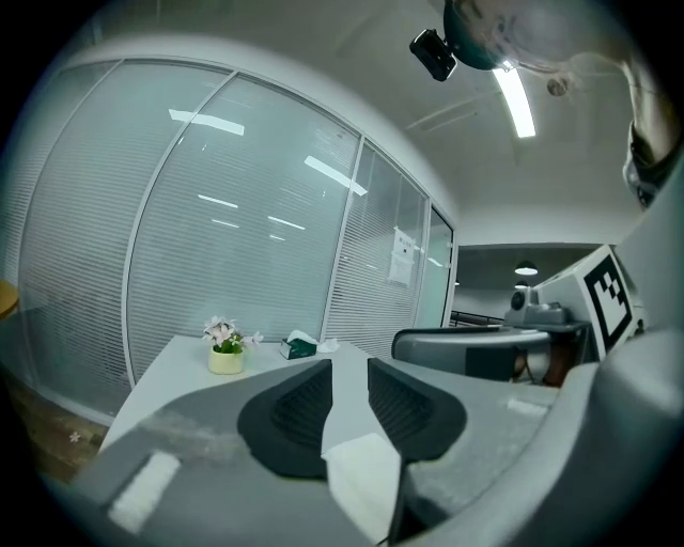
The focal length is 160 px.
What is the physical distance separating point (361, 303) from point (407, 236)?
30.66 inches

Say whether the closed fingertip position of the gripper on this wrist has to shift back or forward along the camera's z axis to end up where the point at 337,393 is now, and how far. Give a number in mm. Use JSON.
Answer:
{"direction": "forward", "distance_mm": 358}

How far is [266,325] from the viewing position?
0.772 m

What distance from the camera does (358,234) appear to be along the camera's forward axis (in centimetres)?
107.8

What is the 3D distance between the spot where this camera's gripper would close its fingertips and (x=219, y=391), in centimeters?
8.6

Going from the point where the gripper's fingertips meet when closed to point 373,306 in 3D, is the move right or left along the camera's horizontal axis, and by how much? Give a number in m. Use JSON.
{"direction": "right", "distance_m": 0.208}

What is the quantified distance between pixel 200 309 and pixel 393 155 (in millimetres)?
1854

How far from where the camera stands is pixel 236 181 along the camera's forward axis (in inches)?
25.00

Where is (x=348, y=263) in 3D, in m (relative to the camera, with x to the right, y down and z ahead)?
(0.027, -0.092, 1.045)

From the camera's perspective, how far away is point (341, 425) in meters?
0.326

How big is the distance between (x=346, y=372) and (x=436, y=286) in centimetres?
169.9

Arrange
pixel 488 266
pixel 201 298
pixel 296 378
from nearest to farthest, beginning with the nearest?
pixel 296 378 < pixel 201 298 < pixel 488 266

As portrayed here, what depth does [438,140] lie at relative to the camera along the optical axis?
5.578 feet

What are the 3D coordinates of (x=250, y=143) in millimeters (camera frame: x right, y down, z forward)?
(-502, -714, 640)

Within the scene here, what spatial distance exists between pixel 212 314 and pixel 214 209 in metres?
0.488

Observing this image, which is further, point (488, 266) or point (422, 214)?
point (488, 266)

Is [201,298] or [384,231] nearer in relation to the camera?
[201,298]

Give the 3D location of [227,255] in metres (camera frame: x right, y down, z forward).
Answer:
(-0.547, -0.100, 0.649)

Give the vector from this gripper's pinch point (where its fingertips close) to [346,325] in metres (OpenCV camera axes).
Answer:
(0.005, 0.270, 0.948)

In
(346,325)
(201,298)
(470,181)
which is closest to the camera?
(201,298)

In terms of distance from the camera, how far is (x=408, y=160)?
55.46 inches

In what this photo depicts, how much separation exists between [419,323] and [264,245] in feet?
5.410

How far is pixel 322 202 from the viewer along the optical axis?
2.992 feet

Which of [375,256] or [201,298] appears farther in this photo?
[375,256]

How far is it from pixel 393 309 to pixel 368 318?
0.299 m

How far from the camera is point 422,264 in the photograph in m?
1.558

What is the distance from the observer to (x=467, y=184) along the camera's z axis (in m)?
2.102
